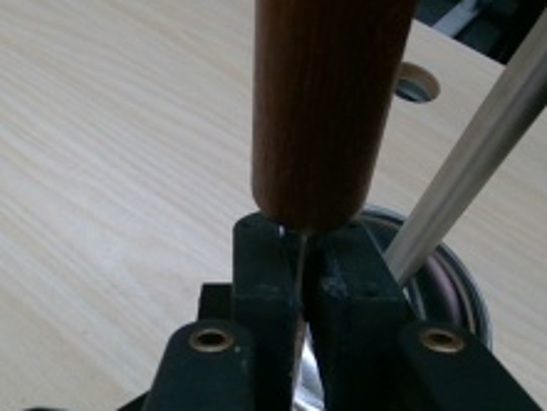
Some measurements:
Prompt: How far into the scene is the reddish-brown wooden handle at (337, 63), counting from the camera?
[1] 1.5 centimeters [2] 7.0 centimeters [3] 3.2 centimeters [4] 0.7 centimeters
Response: 2

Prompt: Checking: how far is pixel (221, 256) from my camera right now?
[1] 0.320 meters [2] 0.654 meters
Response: 1

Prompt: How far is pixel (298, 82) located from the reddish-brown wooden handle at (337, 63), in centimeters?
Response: 0.6 centimeters.

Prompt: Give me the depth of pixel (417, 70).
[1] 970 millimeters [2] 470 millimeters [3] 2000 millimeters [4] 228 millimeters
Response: 2

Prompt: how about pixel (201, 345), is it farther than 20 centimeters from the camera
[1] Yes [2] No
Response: 2

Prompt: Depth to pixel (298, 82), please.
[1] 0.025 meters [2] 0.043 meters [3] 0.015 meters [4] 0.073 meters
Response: 4

